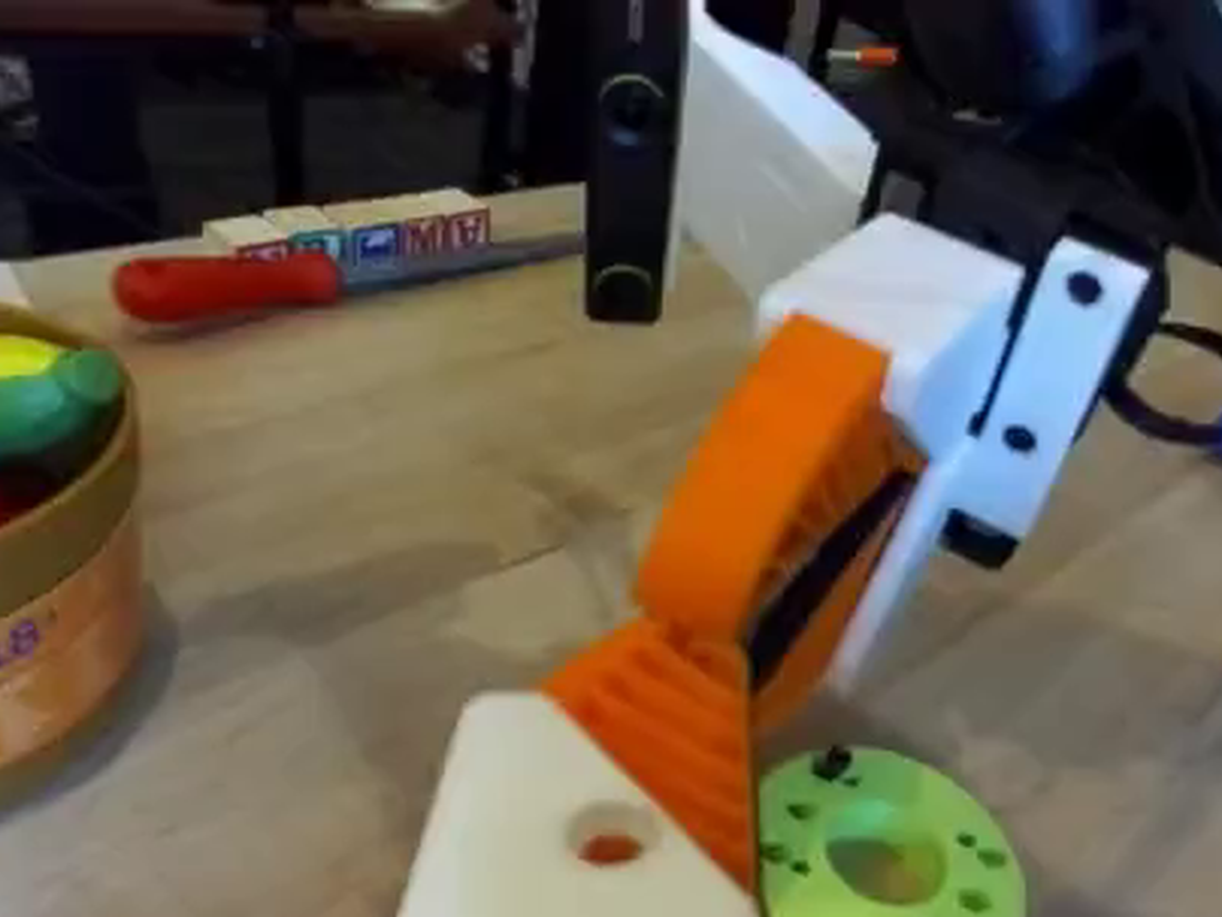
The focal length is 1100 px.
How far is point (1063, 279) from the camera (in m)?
0.22
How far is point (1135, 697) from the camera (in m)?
0.45
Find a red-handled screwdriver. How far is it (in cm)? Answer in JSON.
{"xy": [170, 289], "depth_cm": 50.3}
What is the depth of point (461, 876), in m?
0.10
